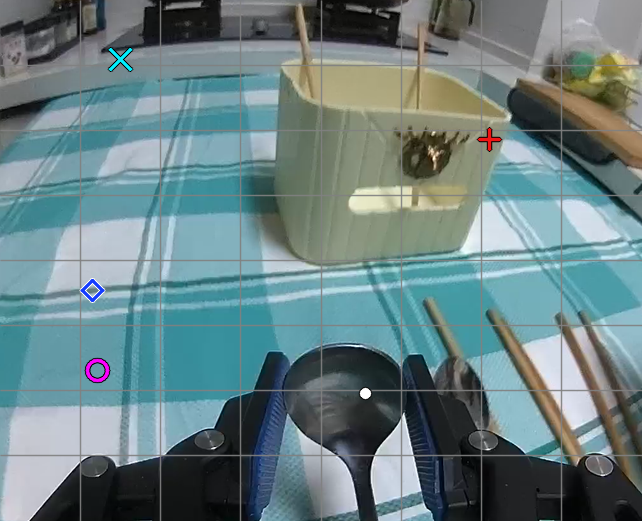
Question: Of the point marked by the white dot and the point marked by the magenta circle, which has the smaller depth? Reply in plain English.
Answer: Going with the point marked by the white dot.

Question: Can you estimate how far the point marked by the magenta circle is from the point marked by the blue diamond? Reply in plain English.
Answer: Straight line: 7.2 centimetres.

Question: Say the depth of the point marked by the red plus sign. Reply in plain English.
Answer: It's roughly 25.5 centimetres from the lens.

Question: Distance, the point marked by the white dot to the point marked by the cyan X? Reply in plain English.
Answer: roughly 70.8 centimetres

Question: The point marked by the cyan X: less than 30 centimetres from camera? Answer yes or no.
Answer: No

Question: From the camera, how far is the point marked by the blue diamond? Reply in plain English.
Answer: Roughly 25.4 centimetres.

